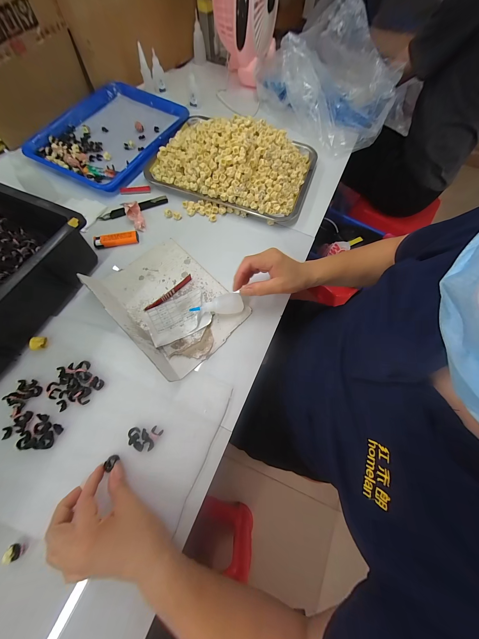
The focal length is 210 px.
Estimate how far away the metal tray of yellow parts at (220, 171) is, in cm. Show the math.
Edge pixels: (158, 149), (304, 198)
Physical size across the line of sight ≈ 33.5 cm
Apparent size = sqrt((304 - 158)^2 + (198 - 149)^2) = 154 px
Distance from the camera = focal length * physical size / apparent size = 210 * 33.5 / 154 = 45.7 cm
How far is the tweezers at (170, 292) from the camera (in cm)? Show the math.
Edge pixels: (145, 311), (191, 276)
Physical size across the line of sight ≈ 10.3 cm
Apparent size = sqrt((191 - 145)^2 + (311 - 276)^2) = 58 px
Distance from the camera = focal length * physical size / apparent size = 210 * 10.3 / 58 = 37.3 cm
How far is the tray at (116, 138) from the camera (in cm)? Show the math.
Edge pixels: (22, 151), (189, 114)
Physical size across the line of sight ≈ 41.1 cm
Apparent size = sqrt((189 - 22)^2 + (151 - 114)^2) = 171 px
Distance from the camera = focal length * physical size / apparent size = 210 * 41.1 / 171 = 50.5 cm
